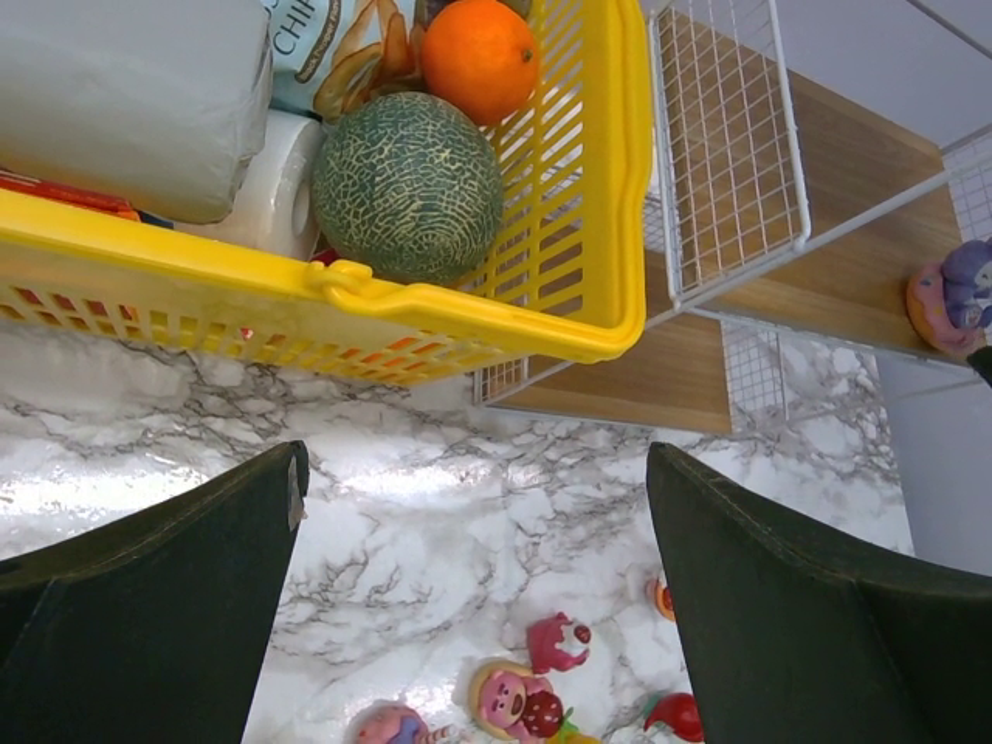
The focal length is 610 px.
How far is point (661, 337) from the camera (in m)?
0.623
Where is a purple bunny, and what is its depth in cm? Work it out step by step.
Position in the image: (966, 270)
Opposite edges: (966, 242), (966, 329)
Apparent span = 329 - 242 = 87 px
Real span: about 5.4 cm
Distance from the camera = focal length * real span / apparent span = 610 * 5.4 / 87 = 37.9 cm
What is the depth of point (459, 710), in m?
0.451
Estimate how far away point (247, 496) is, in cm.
11.6
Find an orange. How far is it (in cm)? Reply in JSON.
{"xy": [481, 62], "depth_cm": 36.8}
